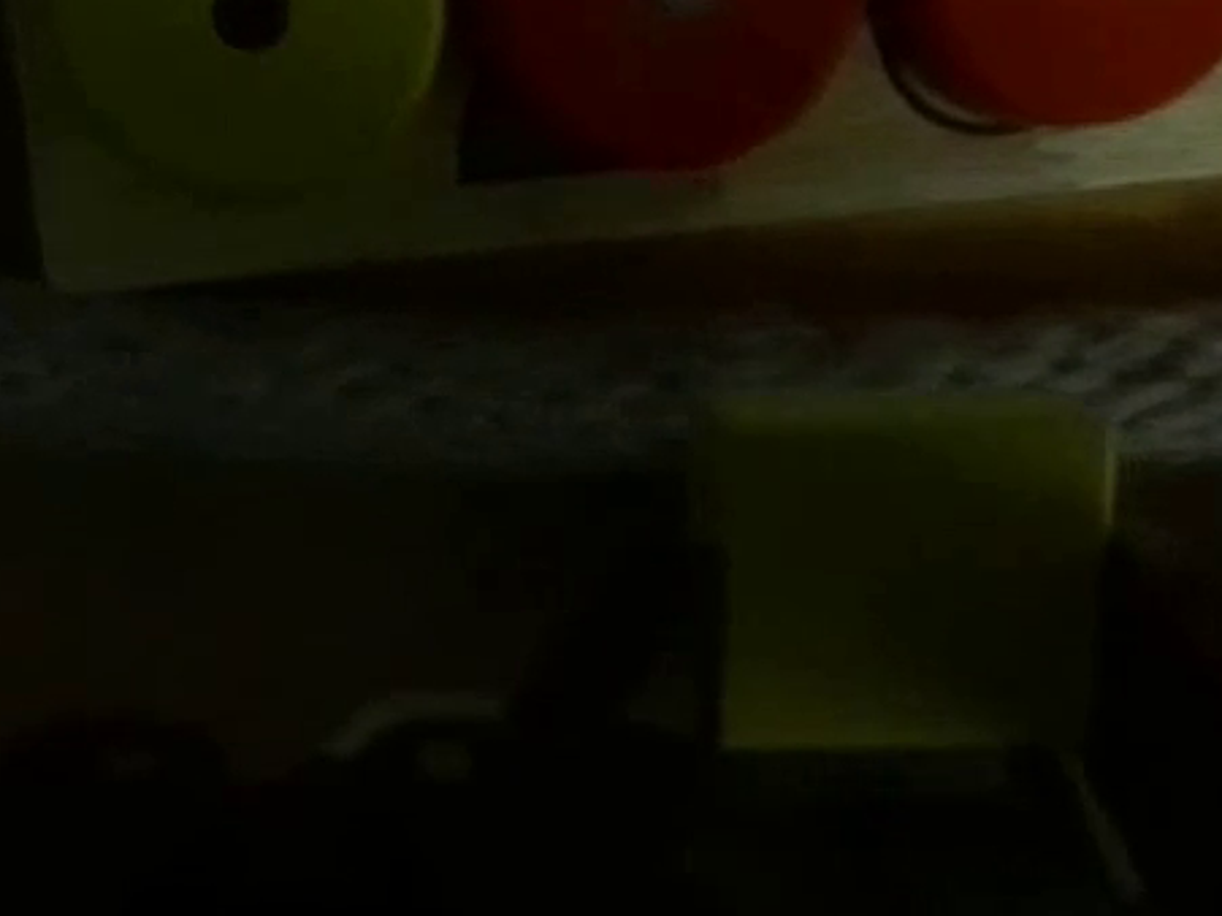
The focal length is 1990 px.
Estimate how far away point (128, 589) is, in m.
0.227
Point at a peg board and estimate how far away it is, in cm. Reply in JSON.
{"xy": [112, 226], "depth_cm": 20.8}
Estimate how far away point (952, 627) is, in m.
0.160
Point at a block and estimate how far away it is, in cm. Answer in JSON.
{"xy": [914, 578], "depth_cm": 15.9}
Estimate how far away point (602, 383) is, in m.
0.214
